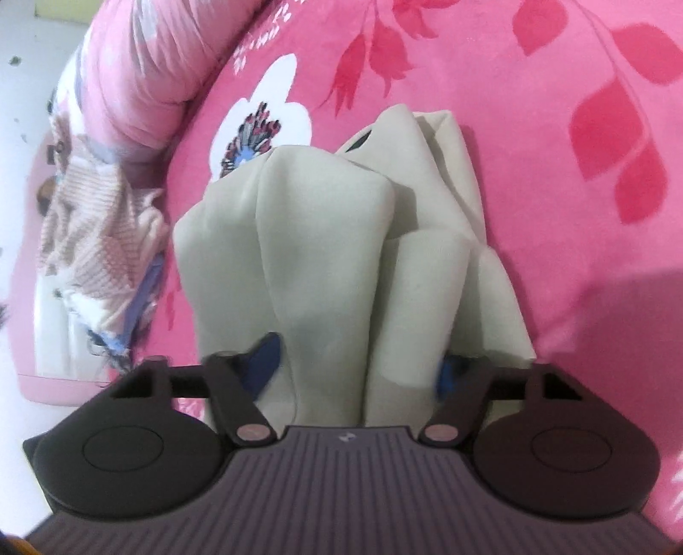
How far does the camera sit from the spot at pixel (252, 172)? No need to be exact.
Answer:
about 14 cm
Could you estimate how far the spot at pixel (299, 264) is from the camera? No need to be exact.
Answer:
about 13 cm
What depth would a depth sensor at the camera report for the spot at pixel (256, 51)? No need to be exact.
Answer:
about 31 cm
which of the spot at pixel (234, 162) and the spot at pixel (452, 167) does the camera see from farther away
Answer:
the spot at pixel (234, 162)
Find the distance between the spot at pixel (299, 264) and the spot at pixel (256, 51). No need to be exact.
Answer:
about 34 cm
